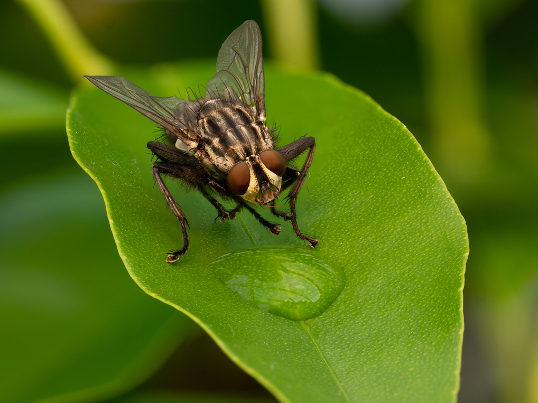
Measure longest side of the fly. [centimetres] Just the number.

1.2

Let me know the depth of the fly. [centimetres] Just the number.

5.3

